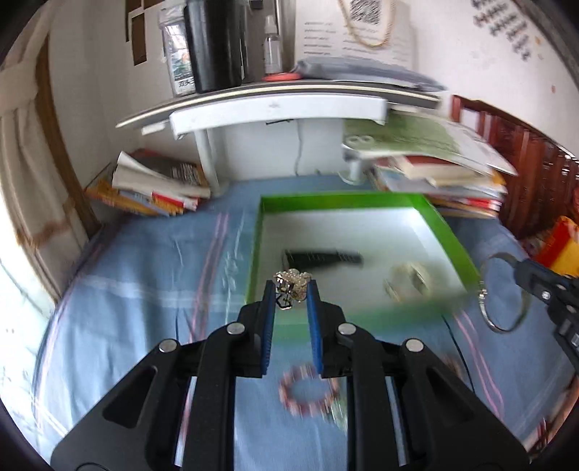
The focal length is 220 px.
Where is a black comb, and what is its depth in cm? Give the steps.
Position in the image: (321, 258)
Endpoints: (283, 261), (363, 259)
Size in pixels = sqrt((363 - 283)^2 + (261 - 259)^2) = 80 px
Real size ≈ 11.4 cm
Depth = focal length * real size / size in pixels = 220 * 11.4 / 80 = 31.4 cm
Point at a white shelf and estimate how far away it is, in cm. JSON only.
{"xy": [275, 108], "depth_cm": 21.2}
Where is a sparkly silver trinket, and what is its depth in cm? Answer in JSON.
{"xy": [293, 282], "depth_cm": 12.1}
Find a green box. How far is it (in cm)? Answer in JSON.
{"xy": [256, 246], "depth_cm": 27.0}
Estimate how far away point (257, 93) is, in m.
0.21
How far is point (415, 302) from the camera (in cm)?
18.4
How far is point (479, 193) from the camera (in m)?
0.32
